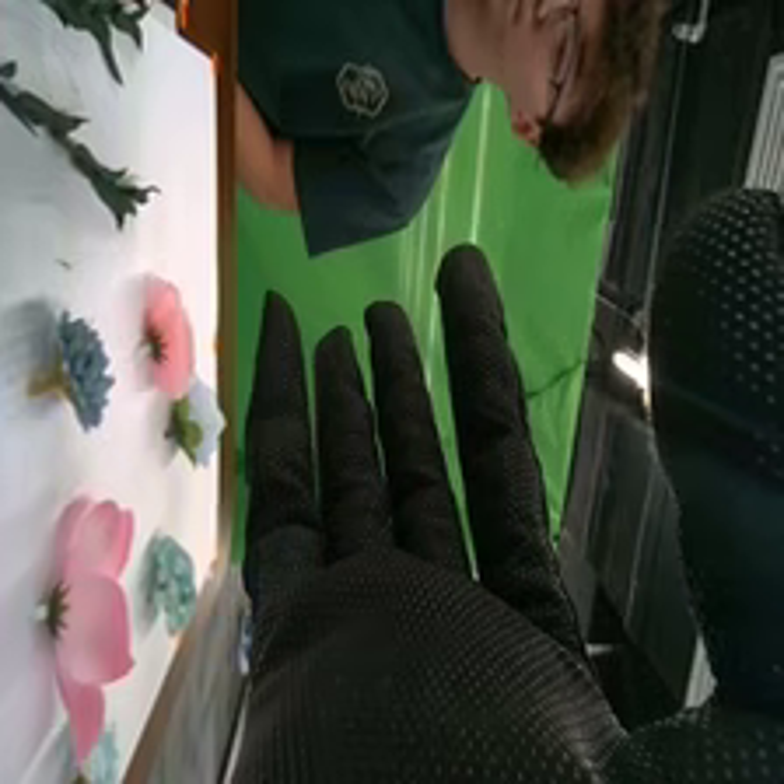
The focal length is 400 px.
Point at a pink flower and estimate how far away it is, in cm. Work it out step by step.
Location: (89, 624)
Edge pixels: (50, 630), (127, 630)
Size in pixels = 127 − 50 = 77 px
Real size ≈ 3.9 cm
Depth = focal length × real size ÷ size in pixels = 400 × 3.9 ÷ 77 = 20.3 cm
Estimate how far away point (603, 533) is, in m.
2.194
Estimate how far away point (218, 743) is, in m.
2.463
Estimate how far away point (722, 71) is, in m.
1.679
